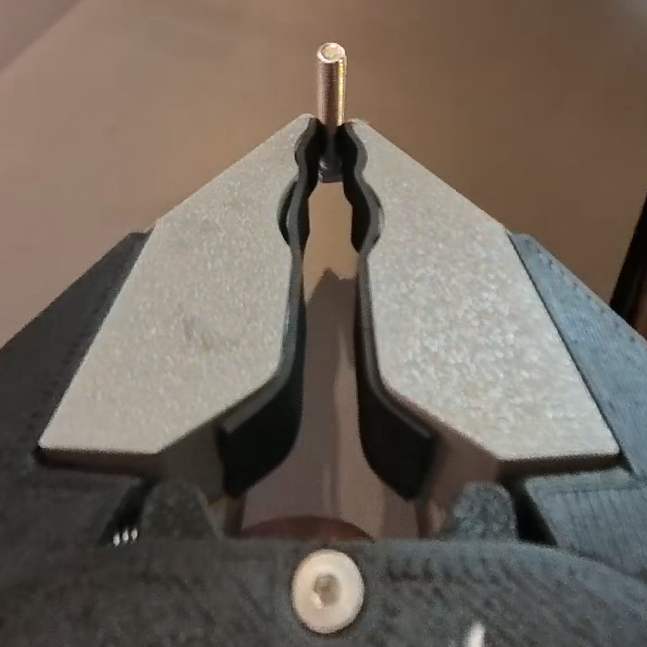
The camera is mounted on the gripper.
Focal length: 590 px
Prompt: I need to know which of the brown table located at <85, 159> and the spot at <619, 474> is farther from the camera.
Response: the brown table located at <85, 159>

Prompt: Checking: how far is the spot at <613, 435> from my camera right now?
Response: 7.0 cm

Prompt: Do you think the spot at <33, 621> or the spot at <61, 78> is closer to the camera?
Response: the spot at <33, 621>

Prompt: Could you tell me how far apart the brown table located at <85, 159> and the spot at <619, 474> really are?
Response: 18.5 cm

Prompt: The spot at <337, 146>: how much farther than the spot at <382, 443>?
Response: 4.2 cm

